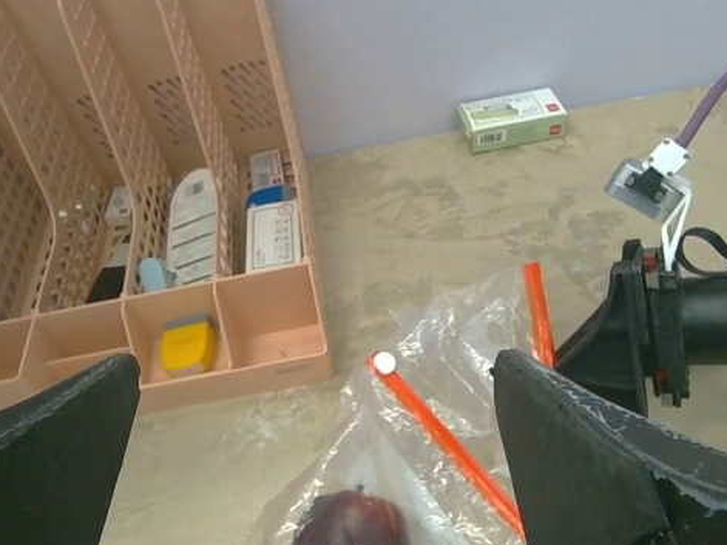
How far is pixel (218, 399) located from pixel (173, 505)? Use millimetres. 94
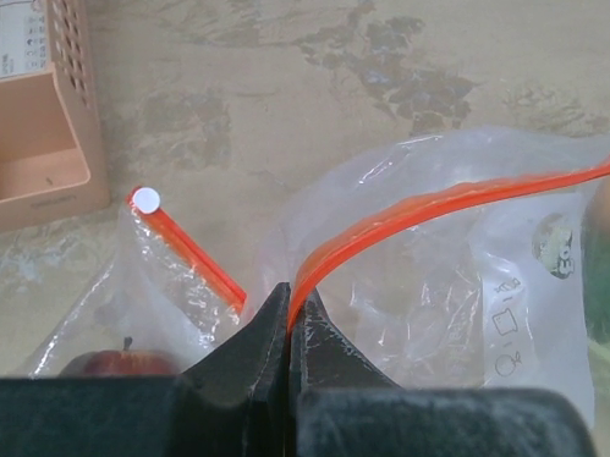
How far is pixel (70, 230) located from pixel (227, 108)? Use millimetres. 162
